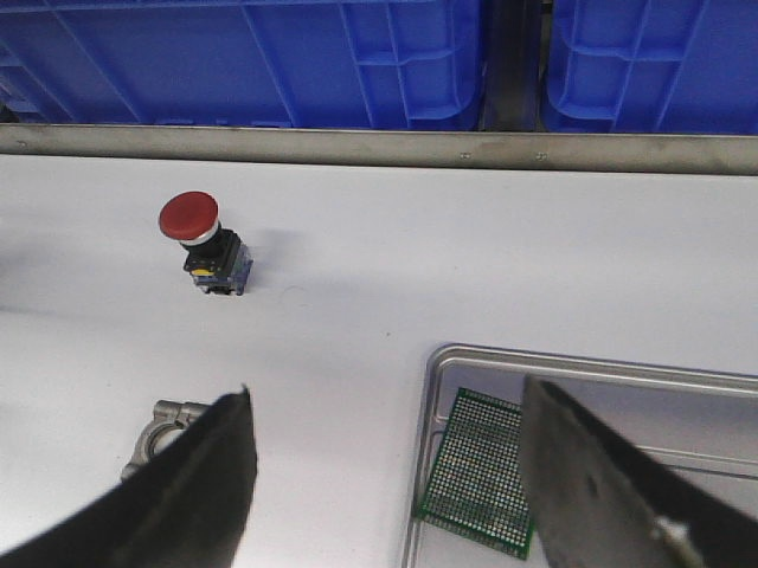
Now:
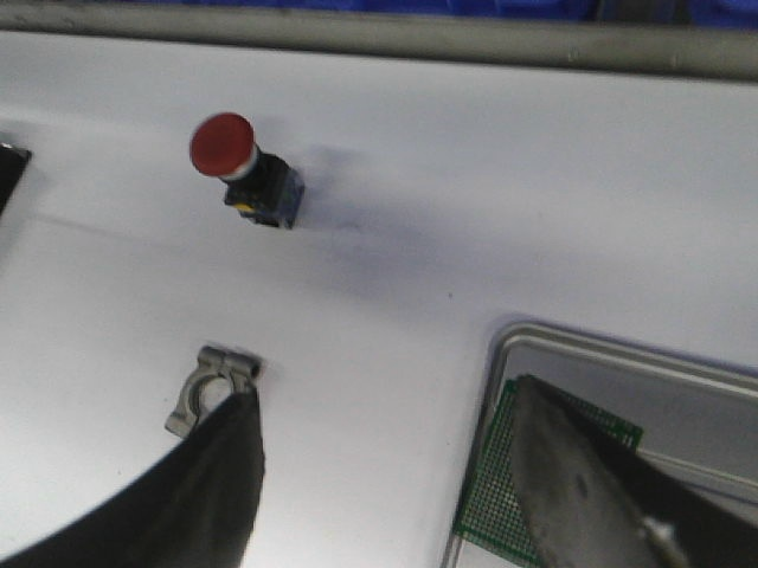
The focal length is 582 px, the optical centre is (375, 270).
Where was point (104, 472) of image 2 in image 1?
hidden
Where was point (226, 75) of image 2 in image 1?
[178, 181]
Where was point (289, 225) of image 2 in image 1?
[240, 292]
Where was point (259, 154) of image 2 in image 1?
[219, 226]
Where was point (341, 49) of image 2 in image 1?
[280, 158]
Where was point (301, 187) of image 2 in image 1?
[250, 261]
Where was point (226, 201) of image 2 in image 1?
[185, 268]
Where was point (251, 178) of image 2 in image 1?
[211, 244]
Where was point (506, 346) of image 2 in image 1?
[439, 367]
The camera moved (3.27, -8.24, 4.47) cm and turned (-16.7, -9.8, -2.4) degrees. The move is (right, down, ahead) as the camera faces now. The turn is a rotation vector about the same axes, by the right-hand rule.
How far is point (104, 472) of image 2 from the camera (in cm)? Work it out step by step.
In image 1: hidden, so can't triangulate
Depth ~ 35.2 cm
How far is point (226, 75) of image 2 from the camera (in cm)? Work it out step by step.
In image 1: (178, 181)
Lens distortion: small
With the camera's turn undone = (178, 181) rotated by (16.7, 9.8, 2.4) degrees = (279, -5)
Disparity in y = -5 - 75 = -80 px
Pixels from centre = -5 - 270 = -275 px
Depth = (focal length * move down - pixels from centre * move ahead) / disparity = (582 * (-8.24) - (-275) * 4.47) / (-80) = (-4795.68 - (-1229.25)) / (-80) = -3566.43 / (-80) = 44.6 cm
